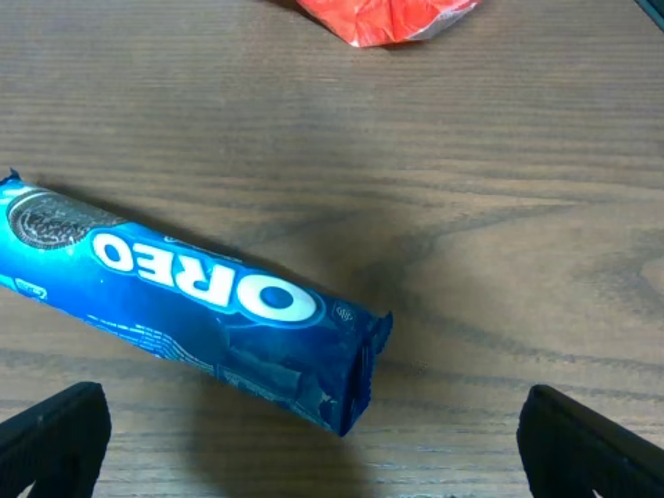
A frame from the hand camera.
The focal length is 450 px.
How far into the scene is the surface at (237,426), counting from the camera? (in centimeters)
18.3 cm
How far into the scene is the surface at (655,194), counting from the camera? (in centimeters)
22.5 cm
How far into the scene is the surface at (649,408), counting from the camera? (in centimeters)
19.1 cm
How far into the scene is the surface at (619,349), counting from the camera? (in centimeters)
19.9 cm
